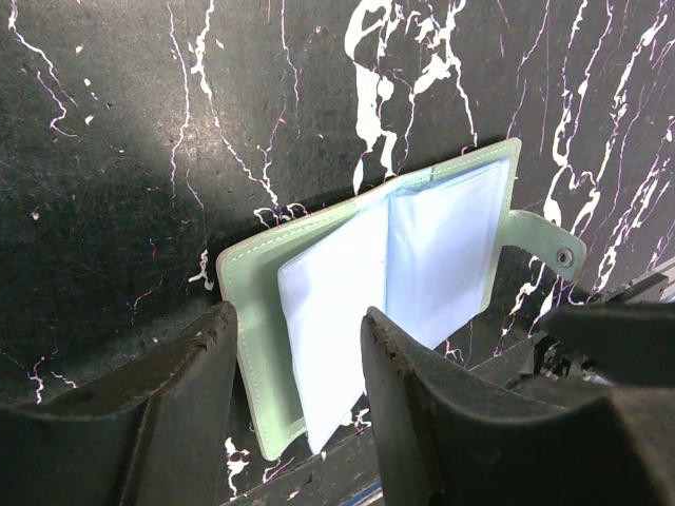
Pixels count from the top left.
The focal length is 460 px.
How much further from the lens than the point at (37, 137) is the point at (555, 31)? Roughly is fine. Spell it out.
Four inches.
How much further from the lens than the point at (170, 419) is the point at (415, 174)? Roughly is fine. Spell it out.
Five inches.
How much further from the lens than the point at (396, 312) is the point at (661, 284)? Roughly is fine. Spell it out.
Ten inches.
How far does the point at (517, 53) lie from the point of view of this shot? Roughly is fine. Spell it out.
Eight inches.
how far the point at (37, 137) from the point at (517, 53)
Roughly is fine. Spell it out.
Seven inches.
